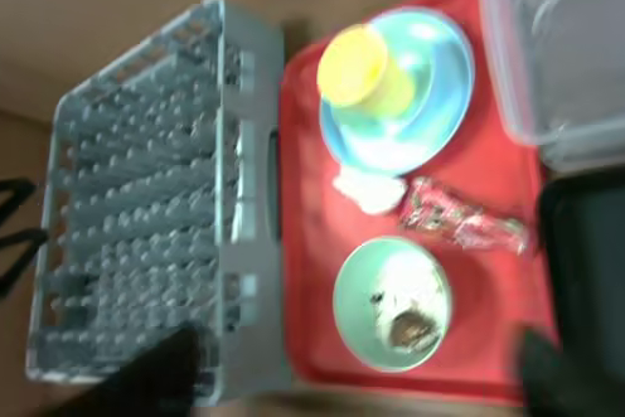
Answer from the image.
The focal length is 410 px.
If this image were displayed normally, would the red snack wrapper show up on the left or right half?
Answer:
right
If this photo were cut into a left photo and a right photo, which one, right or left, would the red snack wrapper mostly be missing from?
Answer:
left
